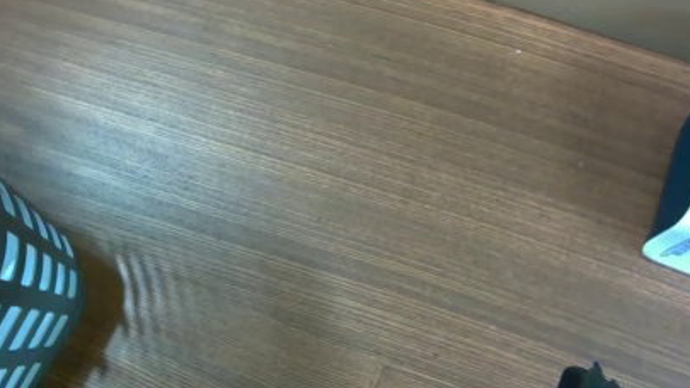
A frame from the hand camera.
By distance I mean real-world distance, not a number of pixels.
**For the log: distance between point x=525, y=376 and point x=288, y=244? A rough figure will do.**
Estimated: 175 millimeters.

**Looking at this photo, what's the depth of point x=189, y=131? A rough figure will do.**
About 401 millimeters from the camera.

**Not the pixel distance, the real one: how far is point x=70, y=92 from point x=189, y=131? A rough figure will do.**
About 101 millimeters, straight-line.

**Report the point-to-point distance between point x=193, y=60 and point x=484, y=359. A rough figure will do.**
About 299 millimeters, straight-line.

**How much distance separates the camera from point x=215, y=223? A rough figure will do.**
The camera is 382 millimeters from point x=215, y=223.

